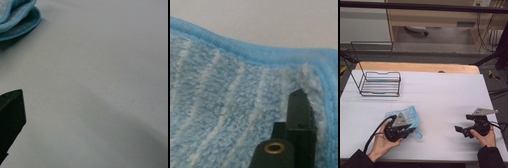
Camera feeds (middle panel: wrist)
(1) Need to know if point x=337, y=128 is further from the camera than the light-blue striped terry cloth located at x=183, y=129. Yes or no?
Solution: no
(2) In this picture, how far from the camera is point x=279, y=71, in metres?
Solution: 0.131 metres
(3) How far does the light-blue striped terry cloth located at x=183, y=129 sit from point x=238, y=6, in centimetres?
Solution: 12.4 centimetres
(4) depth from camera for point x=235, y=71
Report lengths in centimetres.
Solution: 13.7 centimetres
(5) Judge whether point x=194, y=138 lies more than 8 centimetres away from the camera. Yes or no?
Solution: yes
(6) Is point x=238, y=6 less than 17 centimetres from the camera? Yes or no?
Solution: no
